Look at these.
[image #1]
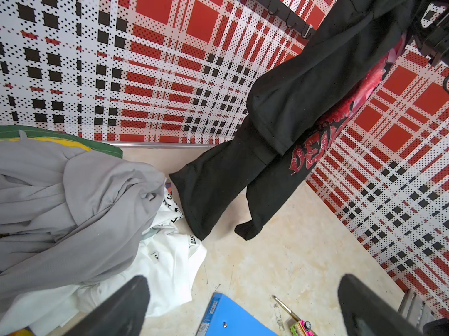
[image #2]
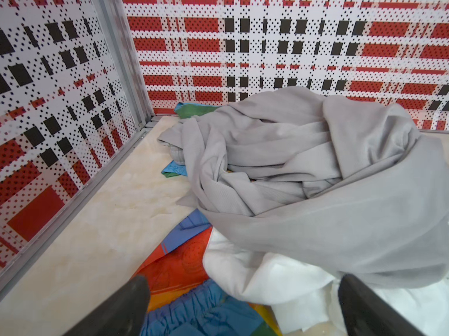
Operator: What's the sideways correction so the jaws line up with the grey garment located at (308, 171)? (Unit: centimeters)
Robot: 6 right
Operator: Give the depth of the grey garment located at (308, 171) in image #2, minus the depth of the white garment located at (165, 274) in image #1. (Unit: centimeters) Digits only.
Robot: -17
